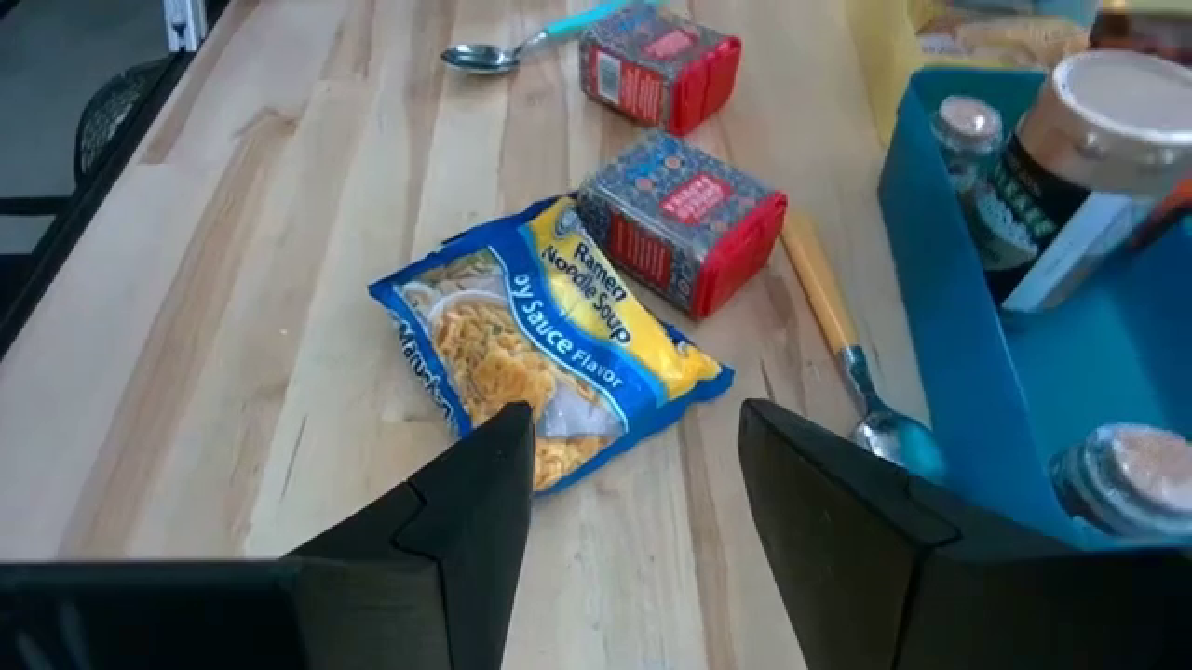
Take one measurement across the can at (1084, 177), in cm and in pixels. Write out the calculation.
Physical size ≈ 6.0 cm
Edges: (1020, 120), (1136, 225)
Size in pixels = sqrt((1136 - 1020)^2 + (225 - 120)^2) = 156 px
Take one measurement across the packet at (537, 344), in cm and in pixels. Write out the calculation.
Physical size ≈ 9.4 cm
Edges: (438, 404), (628, 289)
Size in pixels = sqrt((628 - 438)^2 + (404 - 289)^2) = 222 px
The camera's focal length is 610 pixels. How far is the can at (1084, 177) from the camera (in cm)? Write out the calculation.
Depth = focal length * physical size / size in pixels = 610 * 6.0 / 156 = 23.5 cm
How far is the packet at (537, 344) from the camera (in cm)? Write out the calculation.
Depth = focal length * physical size / size in pixels = 610 * 9.4 / 222 = 25.8 cm
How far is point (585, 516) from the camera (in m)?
0.246
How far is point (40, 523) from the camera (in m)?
0.243
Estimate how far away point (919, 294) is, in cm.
28.9
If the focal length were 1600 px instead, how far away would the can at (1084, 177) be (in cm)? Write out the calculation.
Depth = focal length * physical size / size in pixels = 1600 * 6.0 / 156 = 61.5 cm
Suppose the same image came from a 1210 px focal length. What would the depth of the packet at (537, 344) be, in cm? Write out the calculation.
Depth = focal length * physical size / size in pixels = 1210 * 9.4 / 222 = 51.2 cm
